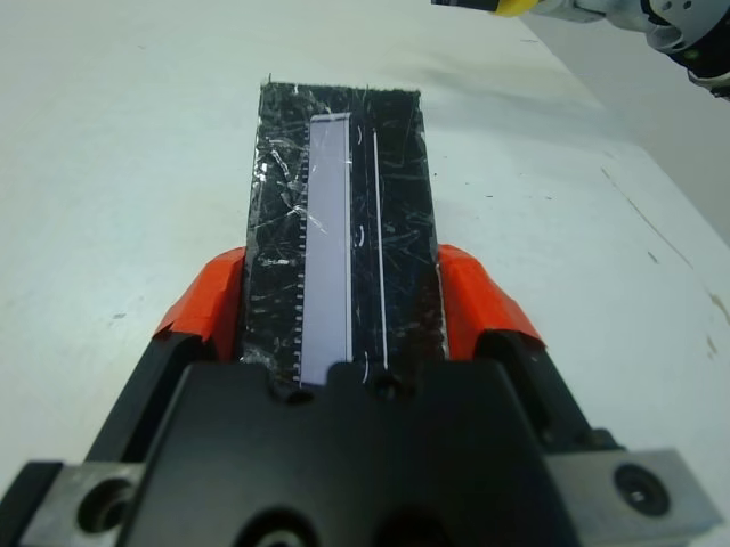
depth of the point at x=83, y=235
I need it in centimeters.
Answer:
Around 13.9 centimeters
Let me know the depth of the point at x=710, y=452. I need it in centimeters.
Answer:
Around 11.2 centimeters
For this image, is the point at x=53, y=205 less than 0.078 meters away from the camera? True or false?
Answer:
False
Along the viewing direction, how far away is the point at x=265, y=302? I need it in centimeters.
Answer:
Around 10.1 centimeters
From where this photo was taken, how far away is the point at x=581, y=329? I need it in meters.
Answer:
Around 0.142 meters
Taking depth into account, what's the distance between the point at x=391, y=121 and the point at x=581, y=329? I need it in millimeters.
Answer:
Around 115 millimeters
